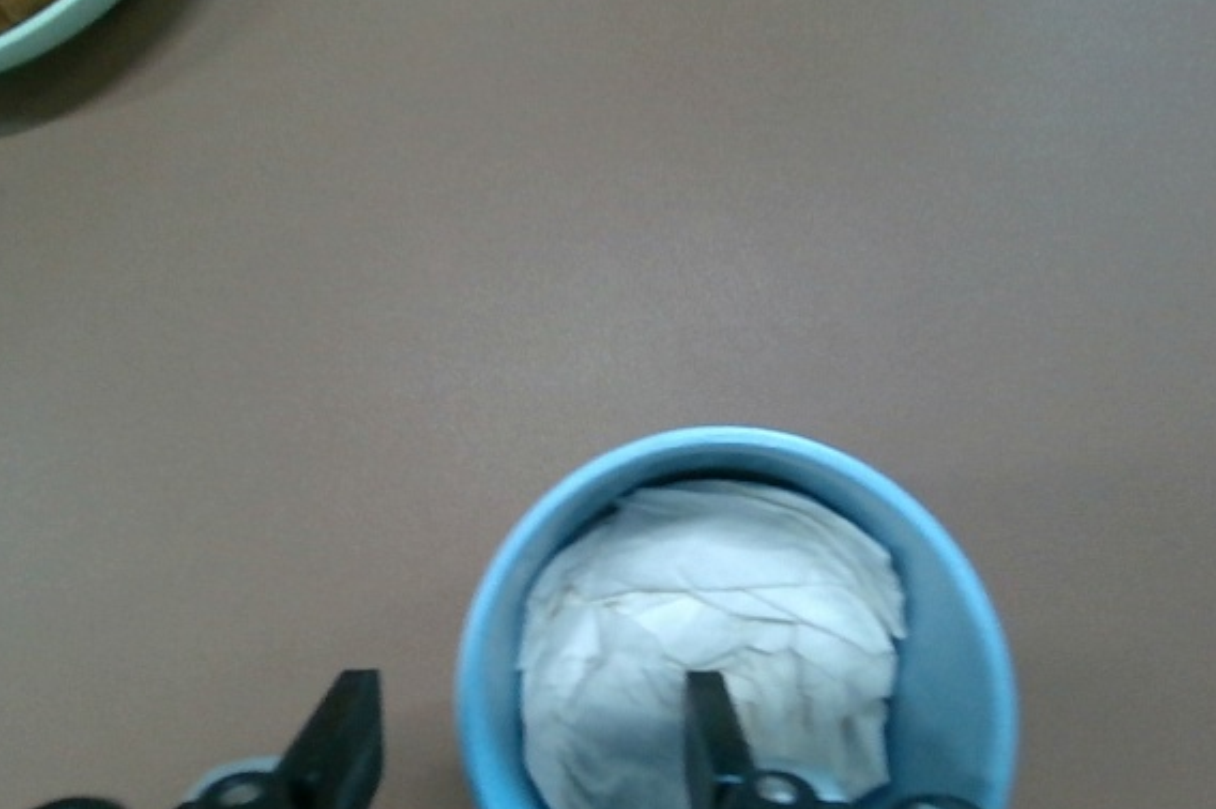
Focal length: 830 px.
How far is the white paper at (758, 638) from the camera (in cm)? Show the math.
Actual size ≈ 8.1 cm
Edge pixels: (525, 758), (891, 571)
Size in pixels = √((891 - 525)² + (758 - 571)²) = 411 px
Depth = focal length · actual size / size in pixels = 830 · 8.1 / 411 = 16.4 cm
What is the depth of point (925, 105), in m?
0.229
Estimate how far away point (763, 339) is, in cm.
22.4
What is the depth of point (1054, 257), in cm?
22.0
